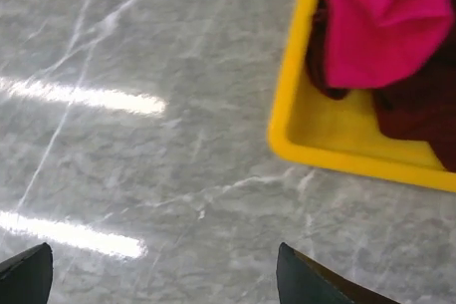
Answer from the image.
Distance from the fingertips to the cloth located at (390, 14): eighteen centimetres.
